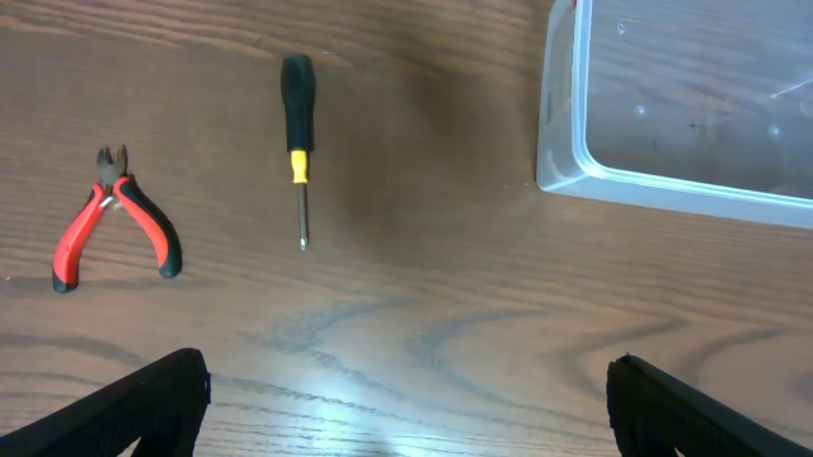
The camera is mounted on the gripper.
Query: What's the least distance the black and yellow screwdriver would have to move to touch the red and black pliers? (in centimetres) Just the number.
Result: 8.7
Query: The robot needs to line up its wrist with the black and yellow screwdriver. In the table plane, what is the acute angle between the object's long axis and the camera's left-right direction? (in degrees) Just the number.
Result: 89
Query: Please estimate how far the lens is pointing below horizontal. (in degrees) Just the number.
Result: 82
